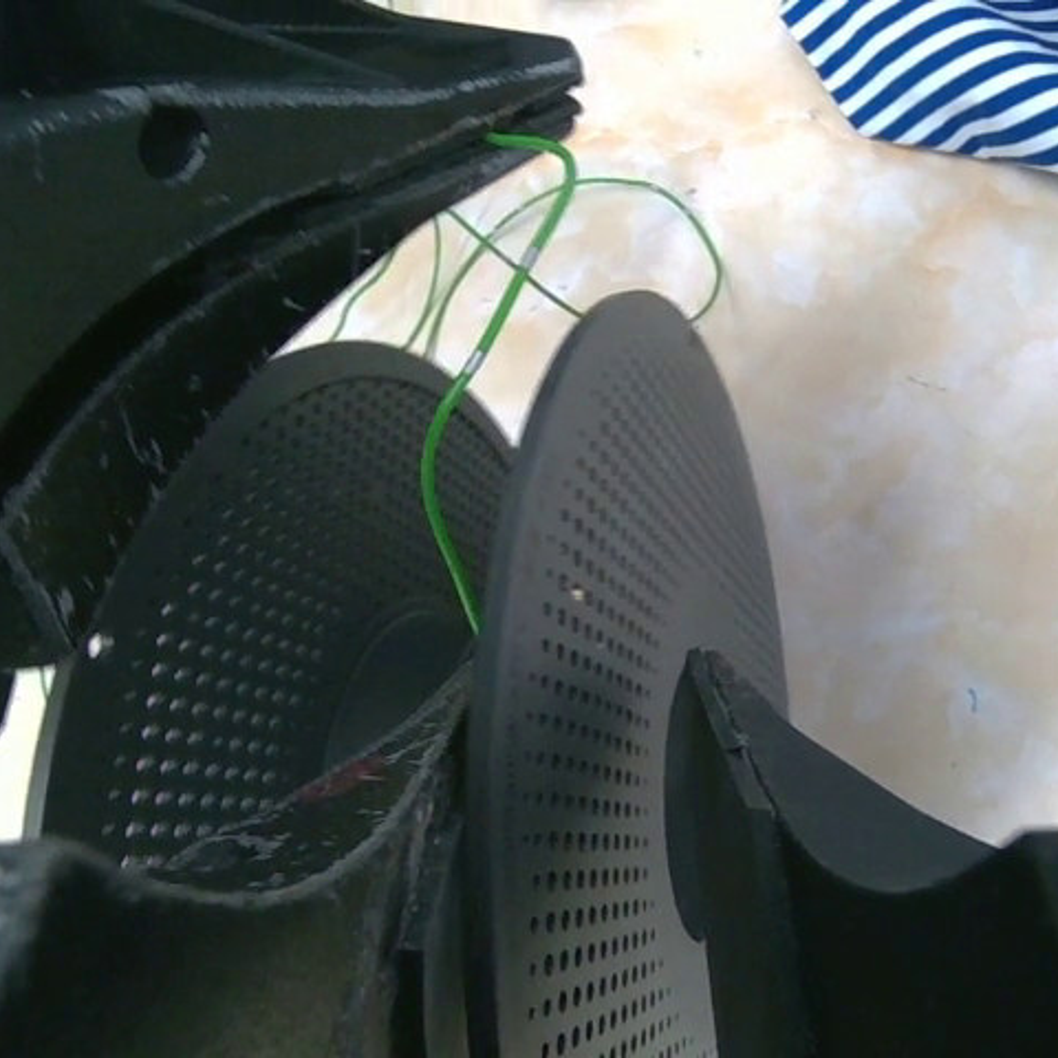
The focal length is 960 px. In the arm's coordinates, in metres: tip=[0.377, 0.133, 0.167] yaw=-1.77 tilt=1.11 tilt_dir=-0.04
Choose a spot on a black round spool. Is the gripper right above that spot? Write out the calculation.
Black round spool: pixel (631, 560)
Where the gripper would land: (603, 666)
Offset right in the picture ≈ 0.008 m
Offset up in the picture ≈ 0.014 m
Picture right, in the arm's axes = (cos(yaw), sin(yaw)) = (cos(-1.77), sin(-1.77)) = (-0.198, -0.980)
Picture up, in the arm's axes = (-sin(yaw), cos(yaw)) = (0.980, -0.198)
Move = offset right × picture right + offset up × picture up = 0.008 × (-0.198, -0.980) + 0.014 × (0.980, -0.198) = (0.012, -0.011) m
Target = tip + move = (0.377, 0.133) + (0.012, -0.011) = (0.389, 0.122) m
Distance to move = √(0.012² + (-0.011)²) = 0.016 m
Lined up (within 0.02 m)? 0.016 < 0.02, so yes
